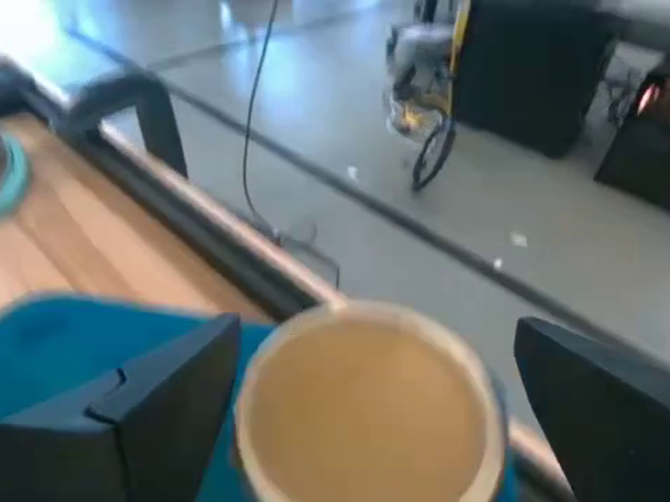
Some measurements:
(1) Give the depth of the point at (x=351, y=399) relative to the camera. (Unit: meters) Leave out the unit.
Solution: 0.106
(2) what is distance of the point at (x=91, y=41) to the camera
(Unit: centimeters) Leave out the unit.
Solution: 271.4
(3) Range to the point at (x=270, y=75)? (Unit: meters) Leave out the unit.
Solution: 2.602
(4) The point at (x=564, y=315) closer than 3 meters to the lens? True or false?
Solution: true
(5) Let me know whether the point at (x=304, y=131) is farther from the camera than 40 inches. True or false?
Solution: true
